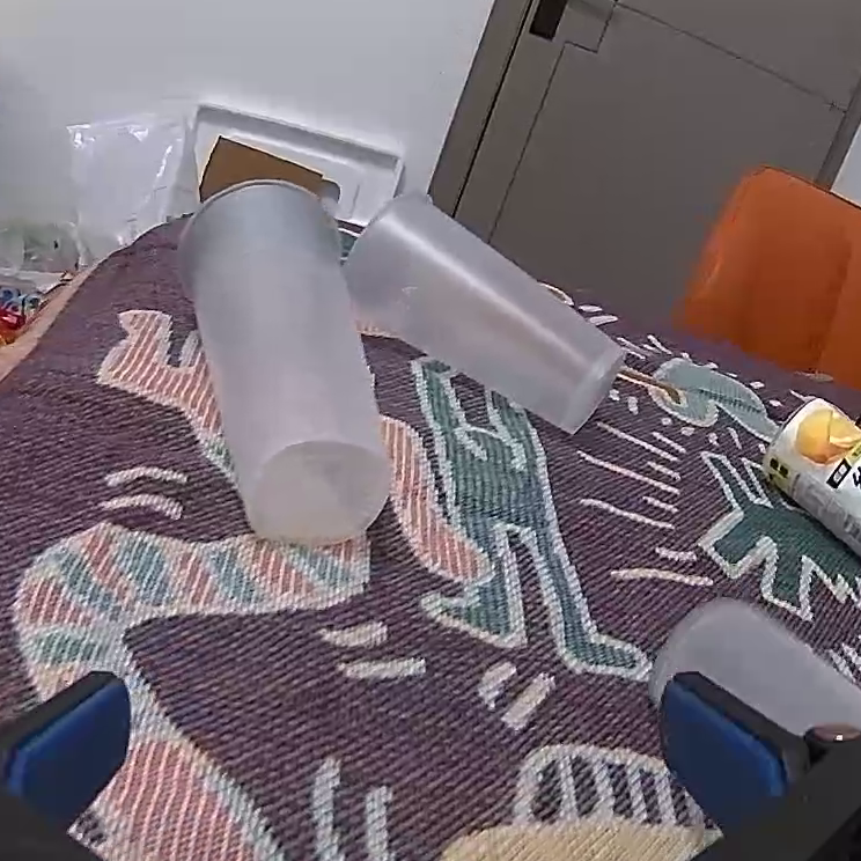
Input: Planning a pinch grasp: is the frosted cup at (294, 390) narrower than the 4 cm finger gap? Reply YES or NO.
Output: NO
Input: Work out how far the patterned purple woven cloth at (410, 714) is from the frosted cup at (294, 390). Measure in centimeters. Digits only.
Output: 12.2
